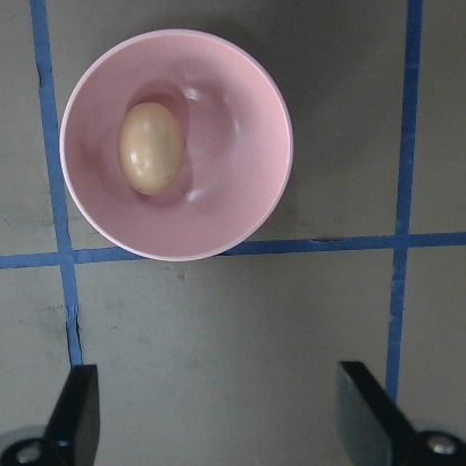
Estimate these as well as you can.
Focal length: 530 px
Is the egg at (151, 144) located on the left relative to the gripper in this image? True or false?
True.
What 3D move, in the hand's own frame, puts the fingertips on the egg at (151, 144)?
Left by 26 millimetres, up by 73 millimetres, forward by 176 millimetres.
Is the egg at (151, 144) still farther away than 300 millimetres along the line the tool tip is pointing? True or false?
False.
